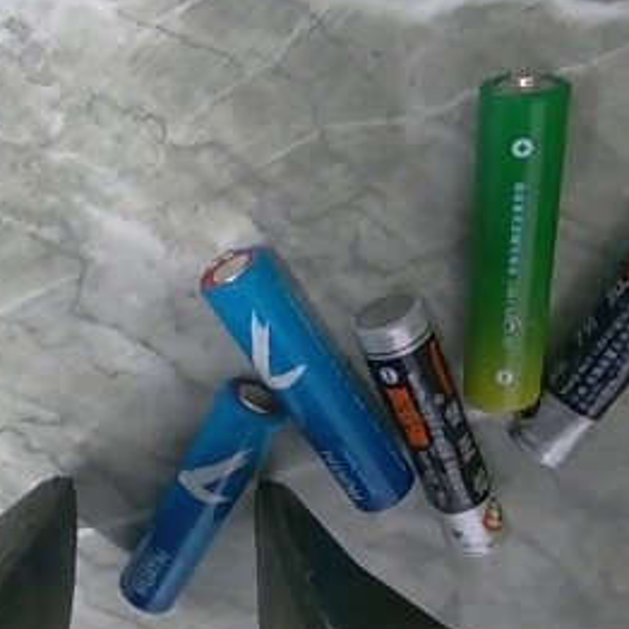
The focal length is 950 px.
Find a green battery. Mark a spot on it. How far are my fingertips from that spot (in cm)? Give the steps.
Where the fingertips would meet: pixel (158, 506), depth ≈ 14.9 cm
Green battery: pixel (524, 106), depth ≈ 10.6 cm
Ahead = object depth - fingertip depth = 10.6 - 14.9 = -4.3 cm
Right of the fingertips ≈ 4.3 cm
Down from the fingertips ≈ -5.0 cm
Distance = √(ahead² + right² + down²) = √((-4.3)² + 4.3² + (-5.0)²) = 7.9 cm
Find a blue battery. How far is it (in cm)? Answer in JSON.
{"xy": [248, 286], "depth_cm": 12.2}
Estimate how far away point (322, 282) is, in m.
0.13
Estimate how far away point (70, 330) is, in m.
0.14
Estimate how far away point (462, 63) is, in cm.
11.3
